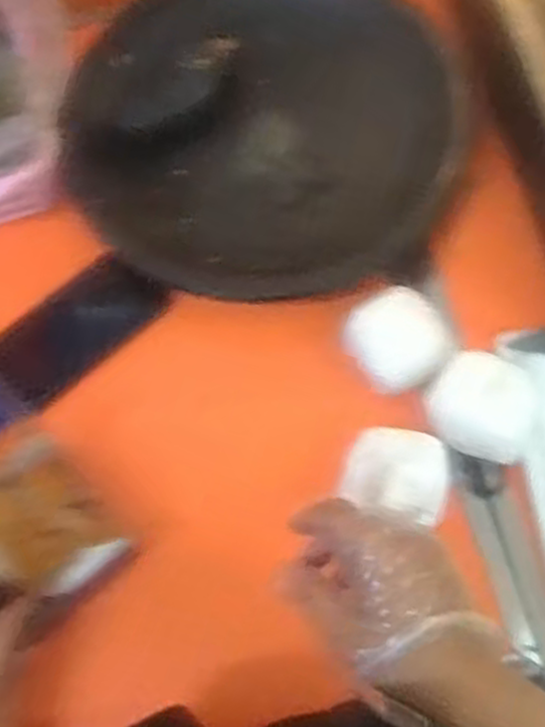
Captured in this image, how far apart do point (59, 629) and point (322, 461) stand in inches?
8.62

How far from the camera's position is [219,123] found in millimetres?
698

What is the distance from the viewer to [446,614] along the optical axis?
418mm

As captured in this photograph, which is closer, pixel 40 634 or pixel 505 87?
pixel 40 634

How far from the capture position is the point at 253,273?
658 mm

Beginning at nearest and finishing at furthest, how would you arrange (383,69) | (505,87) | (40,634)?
(40,634) → (505,87) → (383,69)

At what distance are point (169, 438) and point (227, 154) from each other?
0.25m

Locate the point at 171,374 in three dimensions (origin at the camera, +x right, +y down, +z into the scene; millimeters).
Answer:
(-78, 7, 650)

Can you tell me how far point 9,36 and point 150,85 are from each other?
128 millimetres

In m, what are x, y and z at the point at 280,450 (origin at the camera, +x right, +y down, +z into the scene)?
(0.008, 0.068, 0.649)

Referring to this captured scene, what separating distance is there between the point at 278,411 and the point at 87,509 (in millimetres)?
159

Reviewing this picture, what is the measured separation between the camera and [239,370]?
65.5 centimetres

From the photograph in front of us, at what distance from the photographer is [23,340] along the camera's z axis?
25.65 inches

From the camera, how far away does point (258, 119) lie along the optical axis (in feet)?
2.29

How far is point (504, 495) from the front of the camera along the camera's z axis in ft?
2.00

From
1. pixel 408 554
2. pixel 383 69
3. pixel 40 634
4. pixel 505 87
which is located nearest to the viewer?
pixel 408 554

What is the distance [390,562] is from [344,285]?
0.28m

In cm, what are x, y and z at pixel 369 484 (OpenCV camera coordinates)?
(7.0, 8.3, 56.8)

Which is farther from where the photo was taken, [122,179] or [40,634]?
[122,179]

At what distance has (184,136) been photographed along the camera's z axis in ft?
2.28

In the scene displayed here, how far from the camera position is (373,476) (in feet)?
1.87

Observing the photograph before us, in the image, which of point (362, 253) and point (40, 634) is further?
point (362, 253)

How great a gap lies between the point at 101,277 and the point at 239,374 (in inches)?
5.36
